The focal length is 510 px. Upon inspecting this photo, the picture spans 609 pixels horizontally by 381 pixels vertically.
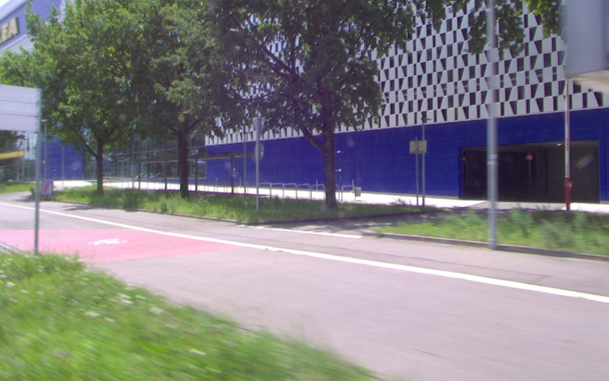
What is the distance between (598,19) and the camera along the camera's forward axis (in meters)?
5.73

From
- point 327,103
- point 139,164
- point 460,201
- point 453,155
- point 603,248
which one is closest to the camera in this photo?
point 603,248

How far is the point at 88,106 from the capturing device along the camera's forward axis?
29072 millimetres

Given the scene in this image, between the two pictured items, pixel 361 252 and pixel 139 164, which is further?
pixel 139 164

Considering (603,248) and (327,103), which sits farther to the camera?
(327,103)

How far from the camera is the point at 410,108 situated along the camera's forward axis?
39765mm

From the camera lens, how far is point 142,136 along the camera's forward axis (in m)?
37.9

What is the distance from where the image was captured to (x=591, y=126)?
25584mm

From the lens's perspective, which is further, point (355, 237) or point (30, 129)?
point (355, 237)

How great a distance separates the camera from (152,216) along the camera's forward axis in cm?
1808

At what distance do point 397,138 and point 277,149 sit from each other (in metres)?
11.9

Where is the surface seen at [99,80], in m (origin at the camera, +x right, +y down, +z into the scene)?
(-10.72, -5.56, 26.40)

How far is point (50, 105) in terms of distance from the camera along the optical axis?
111 ft

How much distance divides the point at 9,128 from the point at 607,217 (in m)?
17.3

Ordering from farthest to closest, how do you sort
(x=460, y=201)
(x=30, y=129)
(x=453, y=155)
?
1. (x=453, y=155)
2. (x=460, y=201)
3. (x=30, y=129)

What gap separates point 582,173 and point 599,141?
9.15 meters

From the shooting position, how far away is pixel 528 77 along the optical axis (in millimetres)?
27745

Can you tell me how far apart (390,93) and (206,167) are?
21.9m

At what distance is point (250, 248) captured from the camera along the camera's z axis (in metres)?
10.2

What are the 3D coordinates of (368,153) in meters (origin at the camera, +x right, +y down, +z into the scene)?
(4.45, -2.50, 35.50)

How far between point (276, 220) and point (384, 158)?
20.1 m

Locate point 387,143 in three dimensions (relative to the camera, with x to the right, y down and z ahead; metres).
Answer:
(5.63, -3.08, 34.31)

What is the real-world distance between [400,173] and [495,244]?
81.0 ft
